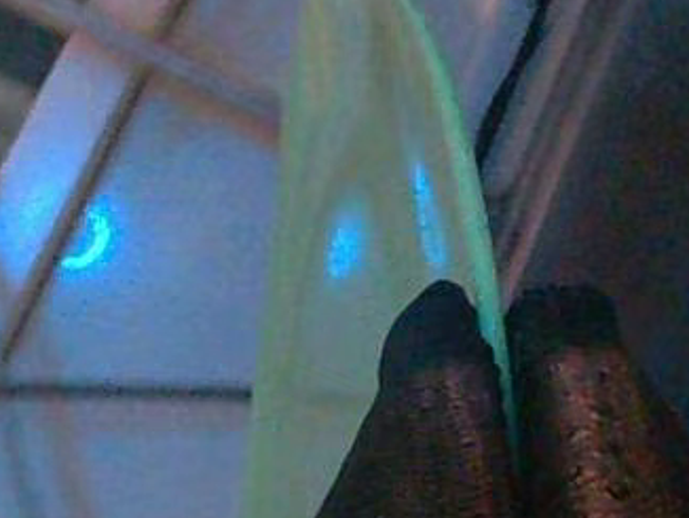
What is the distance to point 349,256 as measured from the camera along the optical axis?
7.49 inches

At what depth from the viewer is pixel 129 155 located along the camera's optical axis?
44.4 cm

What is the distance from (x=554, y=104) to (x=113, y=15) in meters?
0.227

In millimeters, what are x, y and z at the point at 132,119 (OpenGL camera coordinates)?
(-106, 69, -444)

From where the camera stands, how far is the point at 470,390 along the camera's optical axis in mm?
73

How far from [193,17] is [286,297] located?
0.916 ft

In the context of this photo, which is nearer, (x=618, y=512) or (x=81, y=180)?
(x=618, y=512)

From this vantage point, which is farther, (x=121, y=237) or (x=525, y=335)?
(x=121, y=237)

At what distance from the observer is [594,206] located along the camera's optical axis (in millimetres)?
409

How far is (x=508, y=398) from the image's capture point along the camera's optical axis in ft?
0.251

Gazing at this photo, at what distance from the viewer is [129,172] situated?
17.47 inches

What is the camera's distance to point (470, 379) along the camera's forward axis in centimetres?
7.4

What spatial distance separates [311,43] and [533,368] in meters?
0.147

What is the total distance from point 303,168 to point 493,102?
1.009 ft

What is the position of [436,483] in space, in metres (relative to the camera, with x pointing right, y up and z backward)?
(0.007, -0.017, -0.065)

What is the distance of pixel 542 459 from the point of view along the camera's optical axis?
0.216 feet

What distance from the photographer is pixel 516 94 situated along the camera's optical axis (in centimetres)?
48.5

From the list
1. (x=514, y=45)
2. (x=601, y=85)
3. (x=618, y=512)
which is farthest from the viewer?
(x=514, y=45)

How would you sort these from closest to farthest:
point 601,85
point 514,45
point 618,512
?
point 618,512
point 601,85
point 514,45

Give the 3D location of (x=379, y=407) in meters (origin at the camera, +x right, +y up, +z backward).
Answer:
(0.003, -0.014, -0.078)

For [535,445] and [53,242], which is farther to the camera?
[53,242]

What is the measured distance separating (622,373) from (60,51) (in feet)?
1.522

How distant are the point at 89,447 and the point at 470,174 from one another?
1.223ft
